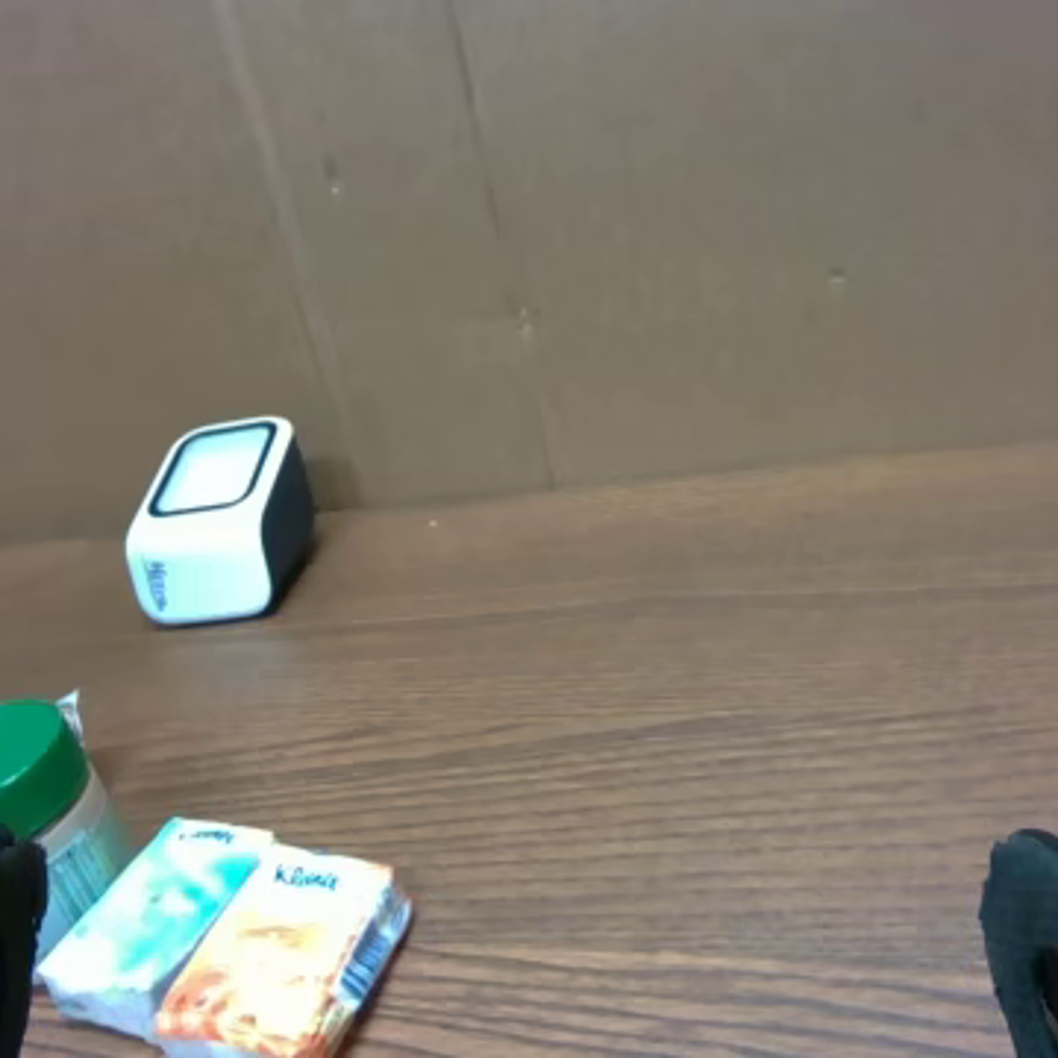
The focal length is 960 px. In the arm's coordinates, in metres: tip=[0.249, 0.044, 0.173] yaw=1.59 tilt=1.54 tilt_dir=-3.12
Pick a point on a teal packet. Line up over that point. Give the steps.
Teal packet: at (113, 965)
Going straight down, the gripper lands: below the picture
Error right in the picture ≈ -0.173 m
Error up in the picture ≈ 0.144 m
Picture right, in the arm's axes = (cos(yaw), sin(yaw)) = (cos(1.59), sin(1.59)) = (-0.019, 1.000)
Picture up, in the arm's axes = (-sin(yaw), cos(yaw)) = (-1.000, -0.019)
Move = error right × picture right + error up × picture up = -0.173 × (-0.019, 1.000) + 0.144 × (-1.000, -0.019) = (-0.141, -0.176) m
New position = tip + move = (0.249, 0.044) + (-0.141, -0.176) = (0.108, -0.132) m
Length of the move = √((-0.141)² + (-0.176)²) = 0.226 m
Lined up to begin with (within 0.02 m)? 0.226 ≥ 0.02, so no
